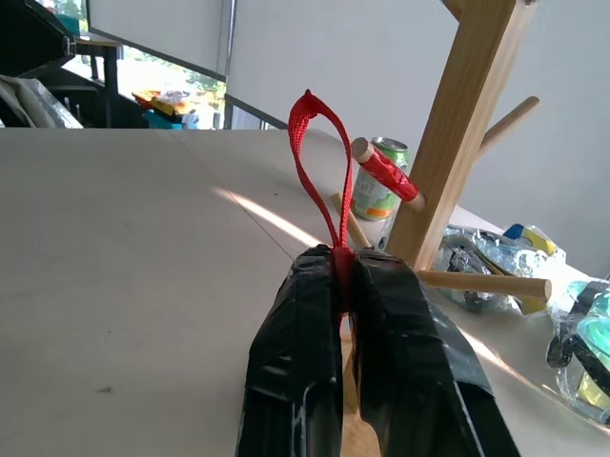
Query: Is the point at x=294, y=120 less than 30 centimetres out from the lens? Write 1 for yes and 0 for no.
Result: 1
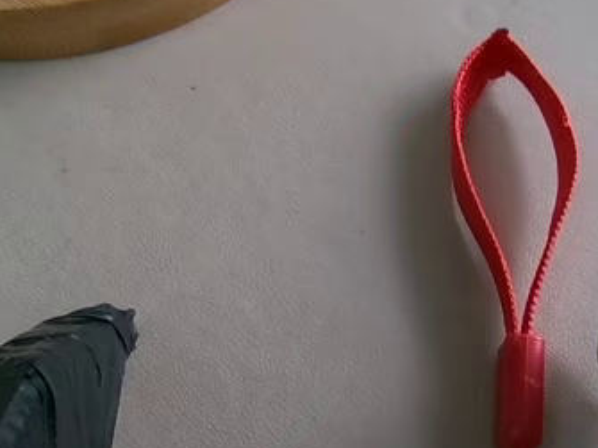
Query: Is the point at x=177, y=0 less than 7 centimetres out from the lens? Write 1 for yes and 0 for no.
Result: 0
